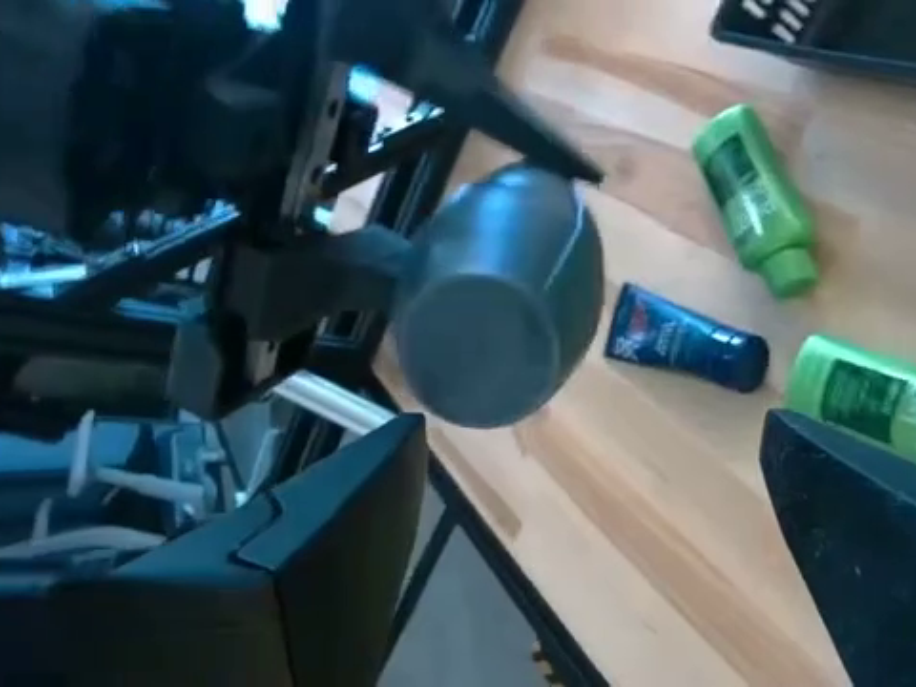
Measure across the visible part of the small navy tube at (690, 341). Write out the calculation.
True span ≈ 3.1 cm
Opposite edges: (682, 373), (697, 314)
Apparent span = √((697 − 682)² + (373 − 314)²) = 61 px
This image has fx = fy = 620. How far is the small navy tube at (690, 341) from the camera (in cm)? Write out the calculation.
Depth = focal length × true span ÷ apparent span = 620 × 3.1 ÷ 61 = 31.5 cm
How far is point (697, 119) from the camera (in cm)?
35.2
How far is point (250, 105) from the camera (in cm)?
14.9
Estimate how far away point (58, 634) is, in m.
0.035
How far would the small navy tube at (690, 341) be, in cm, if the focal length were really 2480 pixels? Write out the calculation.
Depth = focal length × true span ÷ apparent span = 2480 × 3.1 ÷ 61 = 126.0 cm
